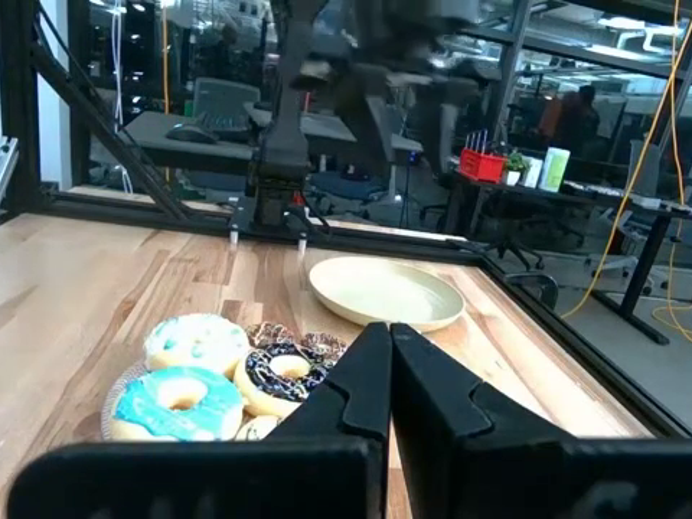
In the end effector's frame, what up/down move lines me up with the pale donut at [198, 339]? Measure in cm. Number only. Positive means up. -13.8
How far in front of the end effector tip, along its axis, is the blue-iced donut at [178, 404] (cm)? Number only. 16.6
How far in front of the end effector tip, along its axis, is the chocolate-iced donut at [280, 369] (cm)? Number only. 21.7
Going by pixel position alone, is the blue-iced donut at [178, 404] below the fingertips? yes
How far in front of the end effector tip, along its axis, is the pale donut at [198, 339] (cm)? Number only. 23.7
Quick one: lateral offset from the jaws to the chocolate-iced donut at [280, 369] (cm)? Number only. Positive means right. -6.3
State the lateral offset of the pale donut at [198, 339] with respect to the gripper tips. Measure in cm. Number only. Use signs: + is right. -13.2
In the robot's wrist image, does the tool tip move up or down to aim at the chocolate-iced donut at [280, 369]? down
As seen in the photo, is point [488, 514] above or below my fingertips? below
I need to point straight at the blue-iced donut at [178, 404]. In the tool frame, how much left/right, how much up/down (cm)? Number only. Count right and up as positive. [-12.6, -14.6]
